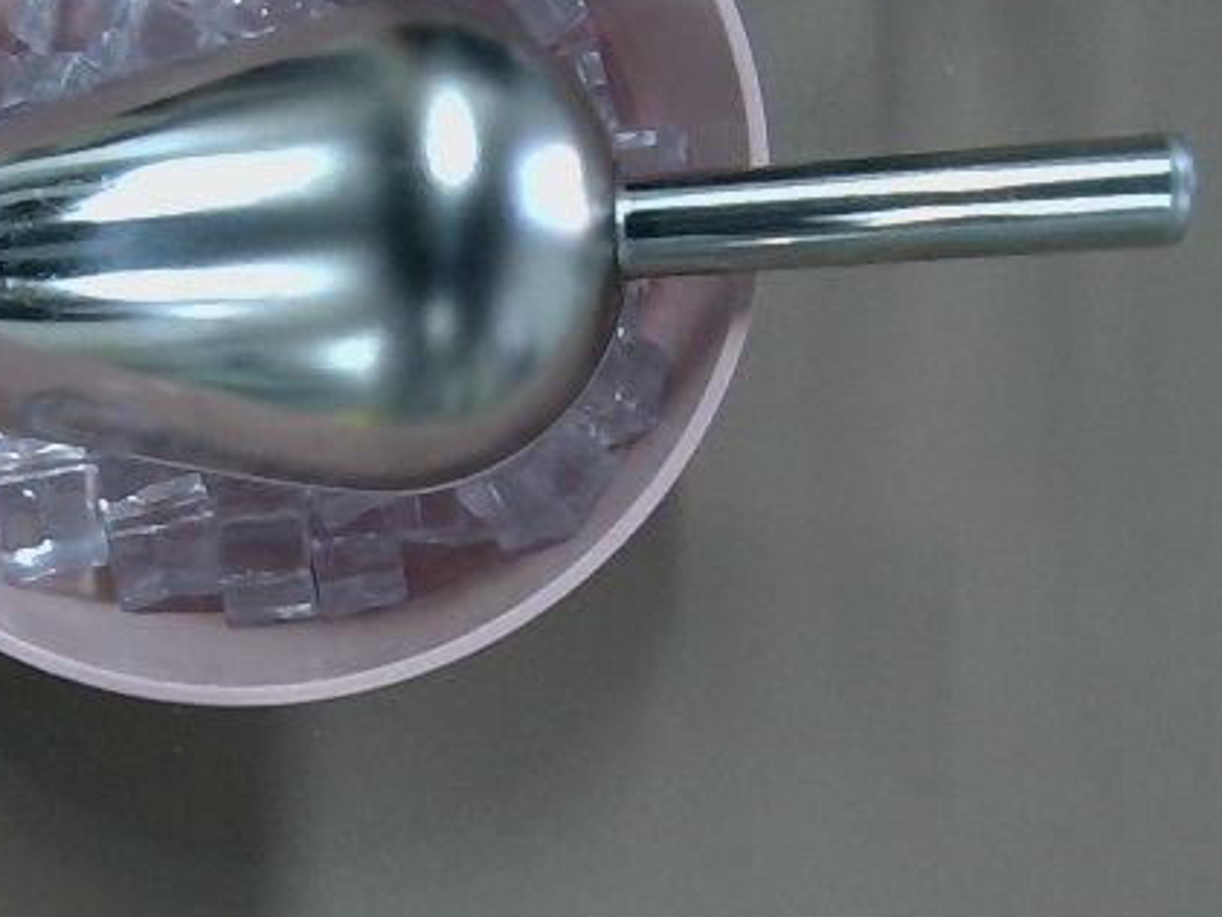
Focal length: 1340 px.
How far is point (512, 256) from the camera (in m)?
0.236
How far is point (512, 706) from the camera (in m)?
0.347
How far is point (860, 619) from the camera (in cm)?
34.9
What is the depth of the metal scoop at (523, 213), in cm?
24.1
